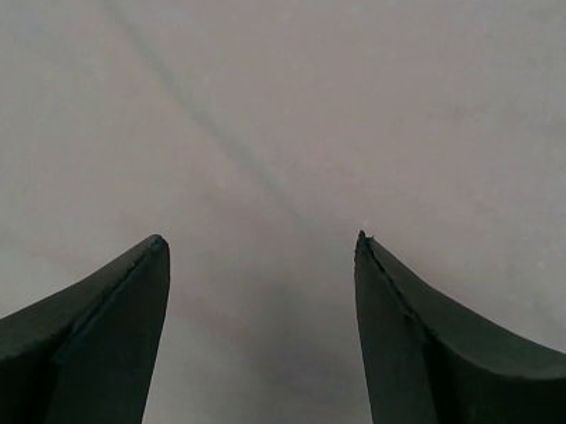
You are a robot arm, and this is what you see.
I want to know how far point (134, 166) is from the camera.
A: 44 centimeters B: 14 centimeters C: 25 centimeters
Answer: C
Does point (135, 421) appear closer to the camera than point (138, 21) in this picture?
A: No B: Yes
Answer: B
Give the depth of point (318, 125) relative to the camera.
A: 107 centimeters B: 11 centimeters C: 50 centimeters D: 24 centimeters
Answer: D
